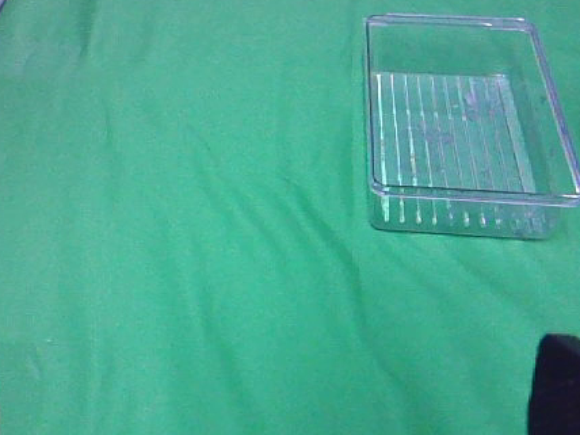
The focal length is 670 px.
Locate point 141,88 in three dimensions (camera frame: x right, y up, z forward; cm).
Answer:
(-12.3, 10.6, 54.7)

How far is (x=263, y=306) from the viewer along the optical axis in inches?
16.48

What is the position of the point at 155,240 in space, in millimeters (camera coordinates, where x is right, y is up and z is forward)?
(-91, -16, 448)

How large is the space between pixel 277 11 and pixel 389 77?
0.441 feet

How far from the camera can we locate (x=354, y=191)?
1.585 feet

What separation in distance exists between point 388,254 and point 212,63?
0.240 metres

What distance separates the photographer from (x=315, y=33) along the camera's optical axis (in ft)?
1.983

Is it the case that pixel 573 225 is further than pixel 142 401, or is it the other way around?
pixel 573 225

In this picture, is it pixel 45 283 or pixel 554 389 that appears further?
pixel 45 283

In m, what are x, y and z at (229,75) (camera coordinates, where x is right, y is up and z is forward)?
(-0.051, 0.120, 0.563)

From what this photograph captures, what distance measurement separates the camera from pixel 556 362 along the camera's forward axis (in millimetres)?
114

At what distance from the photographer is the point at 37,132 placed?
51.0 cm

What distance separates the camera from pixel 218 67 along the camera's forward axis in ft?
1.870

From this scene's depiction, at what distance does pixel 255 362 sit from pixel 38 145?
0.245 metres

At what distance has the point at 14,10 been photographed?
0.611m

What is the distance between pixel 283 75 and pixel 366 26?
0.078m

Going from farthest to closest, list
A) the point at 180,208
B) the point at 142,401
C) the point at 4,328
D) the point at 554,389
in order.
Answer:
the point at 180,208
the point at 4,328
the point at 142,401
the point at 554,389

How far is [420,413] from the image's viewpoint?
1.246 feet

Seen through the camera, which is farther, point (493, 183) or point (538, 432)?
point (493, 183)

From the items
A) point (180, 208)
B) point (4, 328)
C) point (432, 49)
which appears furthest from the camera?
point (432, 49)

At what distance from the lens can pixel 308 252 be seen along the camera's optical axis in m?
0.447

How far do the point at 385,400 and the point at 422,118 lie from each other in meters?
0.244

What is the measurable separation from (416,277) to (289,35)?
27.3 centimetres
